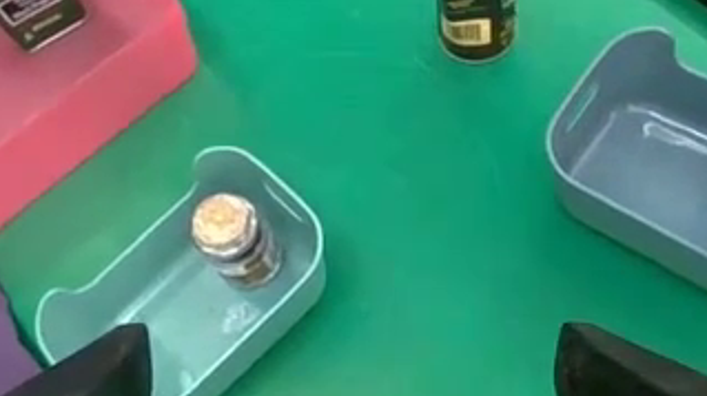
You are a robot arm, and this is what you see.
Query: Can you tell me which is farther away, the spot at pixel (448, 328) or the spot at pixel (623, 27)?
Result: the spot at pixel (623, 27)
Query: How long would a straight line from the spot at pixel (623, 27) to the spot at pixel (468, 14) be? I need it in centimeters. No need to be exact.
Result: 11 cm
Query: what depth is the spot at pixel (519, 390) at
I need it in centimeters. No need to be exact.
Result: 38 cm
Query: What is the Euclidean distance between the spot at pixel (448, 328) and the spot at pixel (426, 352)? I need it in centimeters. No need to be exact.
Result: 2 cm
